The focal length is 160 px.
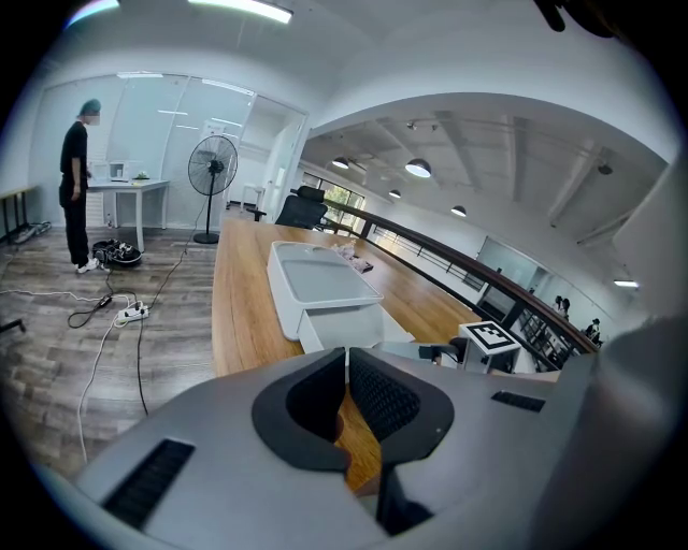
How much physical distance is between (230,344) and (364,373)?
0.232 meters

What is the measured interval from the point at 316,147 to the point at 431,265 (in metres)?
5.872

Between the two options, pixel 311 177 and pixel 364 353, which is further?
pixel 311 177

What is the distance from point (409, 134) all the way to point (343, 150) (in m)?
2.710

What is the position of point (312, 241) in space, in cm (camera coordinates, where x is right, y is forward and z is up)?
(-16.6, 79.5, 16.2)

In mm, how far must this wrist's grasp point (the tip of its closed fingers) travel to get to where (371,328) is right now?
236

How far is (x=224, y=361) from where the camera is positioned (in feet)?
0.598

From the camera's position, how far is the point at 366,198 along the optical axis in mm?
5926

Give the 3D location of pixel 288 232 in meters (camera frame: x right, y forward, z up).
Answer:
(-0.294, 0.803, 0.213)

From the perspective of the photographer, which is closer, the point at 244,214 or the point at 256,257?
the point at 256,257

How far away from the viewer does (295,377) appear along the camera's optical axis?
68 mm

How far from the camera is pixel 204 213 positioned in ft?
6.717

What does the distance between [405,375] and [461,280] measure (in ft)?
19.671

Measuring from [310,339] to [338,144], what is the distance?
6.613 m

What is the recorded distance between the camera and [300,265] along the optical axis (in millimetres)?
342

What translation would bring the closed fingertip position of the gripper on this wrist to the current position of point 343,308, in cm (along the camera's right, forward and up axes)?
(-1.1, 18.4, -1.2)

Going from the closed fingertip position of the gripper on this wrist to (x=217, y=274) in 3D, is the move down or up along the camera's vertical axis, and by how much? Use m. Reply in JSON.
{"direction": "up", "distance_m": 0.051}

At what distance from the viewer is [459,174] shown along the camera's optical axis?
12.048 feet

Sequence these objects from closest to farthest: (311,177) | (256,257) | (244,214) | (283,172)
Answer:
(256,257)
(283,172)
(244,214)
(311,177)

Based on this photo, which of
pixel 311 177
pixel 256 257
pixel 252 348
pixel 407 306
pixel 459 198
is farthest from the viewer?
pixel 311 177

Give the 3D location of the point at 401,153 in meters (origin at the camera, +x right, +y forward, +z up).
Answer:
(1.687, 4.076, 3.627)

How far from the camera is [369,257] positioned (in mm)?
912

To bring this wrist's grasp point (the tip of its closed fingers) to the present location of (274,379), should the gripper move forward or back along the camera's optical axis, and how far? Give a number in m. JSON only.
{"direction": "back", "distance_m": 0.046}

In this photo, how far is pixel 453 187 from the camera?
4.475 meters

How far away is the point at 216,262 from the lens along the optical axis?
36.9 centimetres

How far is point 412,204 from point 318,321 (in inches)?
251.62

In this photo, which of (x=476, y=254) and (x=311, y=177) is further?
(x=311, y=177)
